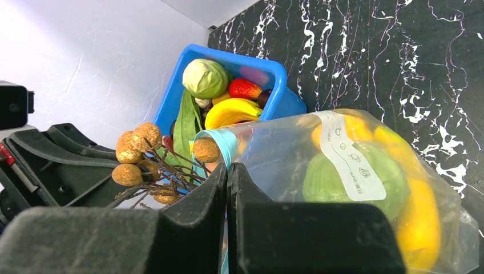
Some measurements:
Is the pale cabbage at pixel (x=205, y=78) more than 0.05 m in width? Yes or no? yes
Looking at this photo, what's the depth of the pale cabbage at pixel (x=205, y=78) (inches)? That's 20.2 in.
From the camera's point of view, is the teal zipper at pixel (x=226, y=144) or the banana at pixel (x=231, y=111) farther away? The more distant is the banana.
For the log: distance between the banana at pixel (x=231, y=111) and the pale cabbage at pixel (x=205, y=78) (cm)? It comes to 8.8 cm.
